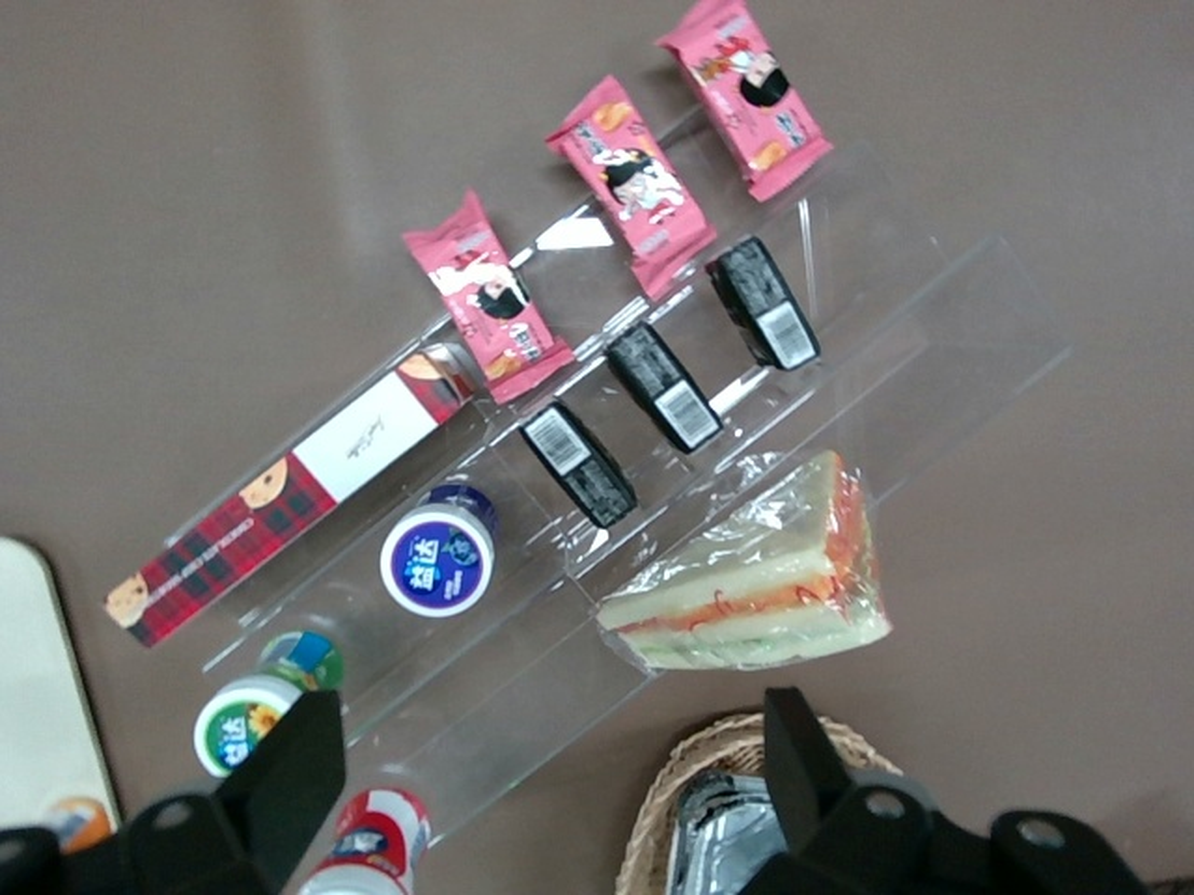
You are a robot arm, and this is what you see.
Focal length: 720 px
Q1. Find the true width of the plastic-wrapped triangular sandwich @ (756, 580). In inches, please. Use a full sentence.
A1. The width of the plastic-wrapped triangular sandwich @ (756, 580) is 3.0 in.

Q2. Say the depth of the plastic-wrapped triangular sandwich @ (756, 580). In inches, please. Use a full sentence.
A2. The range from the camera to the plastic-wrapped triangular sandwich @ (756, 580) is 12.0 in.

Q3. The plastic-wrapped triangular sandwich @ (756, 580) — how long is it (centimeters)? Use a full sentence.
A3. In real life, the plastic-wrapped triangular sandwich @ (756, 580) is about 12.5 cm long.

